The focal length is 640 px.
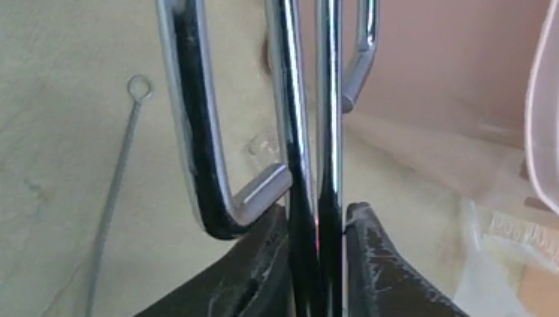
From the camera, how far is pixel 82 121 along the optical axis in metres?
0.23

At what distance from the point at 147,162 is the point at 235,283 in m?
0.16

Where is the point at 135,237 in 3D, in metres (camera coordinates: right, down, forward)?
(-0.053, 0.029, 0.254)

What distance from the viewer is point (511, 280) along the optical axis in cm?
52.1

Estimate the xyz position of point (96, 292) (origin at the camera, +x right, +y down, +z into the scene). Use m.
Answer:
(-0.066, 0.048, 0.247)

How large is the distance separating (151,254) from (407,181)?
17.5 centimetres

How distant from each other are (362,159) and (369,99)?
0.10 meters

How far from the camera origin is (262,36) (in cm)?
27.9

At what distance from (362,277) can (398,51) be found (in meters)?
0.15

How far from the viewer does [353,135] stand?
0.33 metres

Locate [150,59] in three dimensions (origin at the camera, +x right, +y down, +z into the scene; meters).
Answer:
(-0.047, -0.037, 0.242)

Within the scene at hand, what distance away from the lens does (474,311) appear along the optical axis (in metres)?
0.48

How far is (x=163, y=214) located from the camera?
260 millimetres

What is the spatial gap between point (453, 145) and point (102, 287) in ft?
0.45

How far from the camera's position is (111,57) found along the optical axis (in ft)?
0.76

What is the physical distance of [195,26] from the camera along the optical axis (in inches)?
3.45

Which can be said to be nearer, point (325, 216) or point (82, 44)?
point (325, 216)

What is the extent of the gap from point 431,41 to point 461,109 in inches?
1.26

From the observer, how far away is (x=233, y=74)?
272 mm
